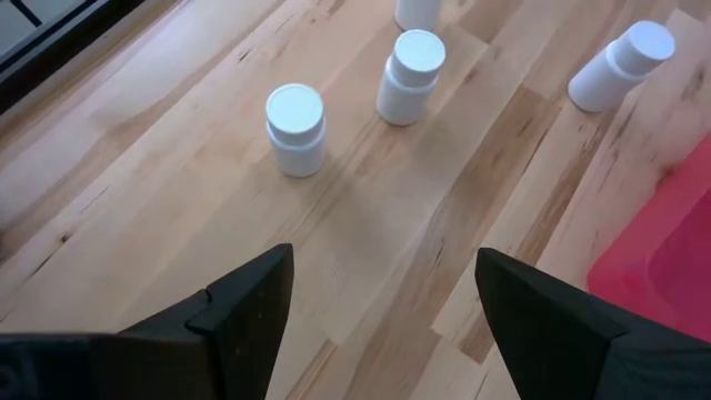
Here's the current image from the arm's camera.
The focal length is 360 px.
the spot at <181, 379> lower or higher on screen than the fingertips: Lower.
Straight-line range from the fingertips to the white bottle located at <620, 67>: 286 millimeters.
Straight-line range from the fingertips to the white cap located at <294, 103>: 148 millimeters.
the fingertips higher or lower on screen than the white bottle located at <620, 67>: Lower.
